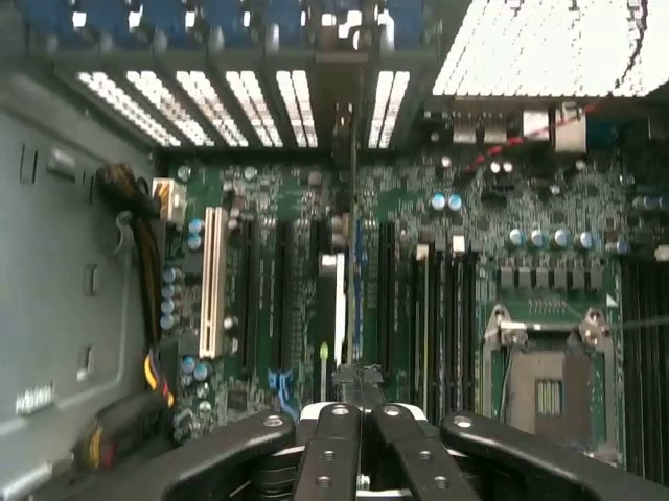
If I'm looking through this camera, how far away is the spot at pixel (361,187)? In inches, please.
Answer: 9.9 inches
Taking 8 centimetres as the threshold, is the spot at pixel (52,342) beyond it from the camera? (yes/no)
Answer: yes
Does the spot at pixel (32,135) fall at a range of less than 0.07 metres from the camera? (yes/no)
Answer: no
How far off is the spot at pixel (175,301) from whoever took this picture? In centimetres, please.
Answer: 24.6 centimetres
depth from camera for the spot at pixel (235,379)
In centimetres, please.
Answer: 24.4 centimetres
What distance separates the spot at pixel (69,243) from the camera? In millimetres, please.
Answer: 177 millimetres
